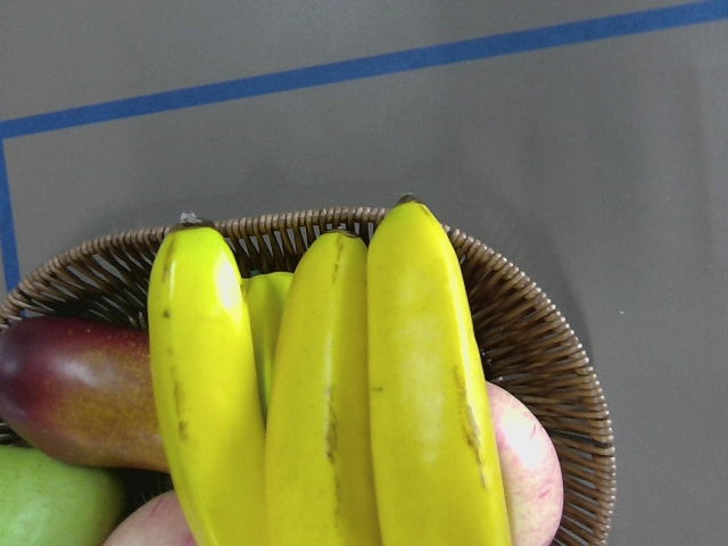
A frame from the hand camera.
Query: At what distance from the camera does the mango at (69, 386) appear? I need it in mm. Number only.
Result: 225
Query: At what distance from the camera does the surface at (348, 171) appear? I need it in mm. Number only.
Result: 273
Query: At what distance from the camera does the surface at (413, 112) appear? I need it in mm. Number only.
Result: 267
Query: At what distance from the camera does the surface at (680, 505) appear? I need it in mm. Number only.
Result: 261
